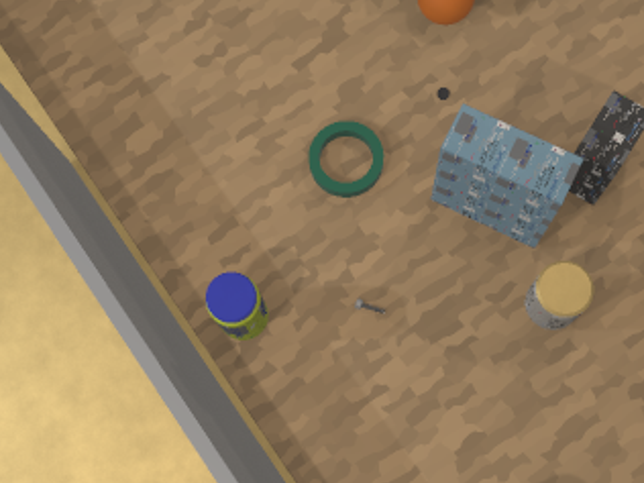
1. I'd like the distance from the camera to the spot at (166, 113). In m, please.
About 1.61 meters.
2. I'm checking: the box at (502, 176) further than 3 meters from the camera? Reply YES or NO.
NO.
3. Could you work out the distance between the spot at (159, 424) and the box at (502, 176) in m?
About 1.14 meters.
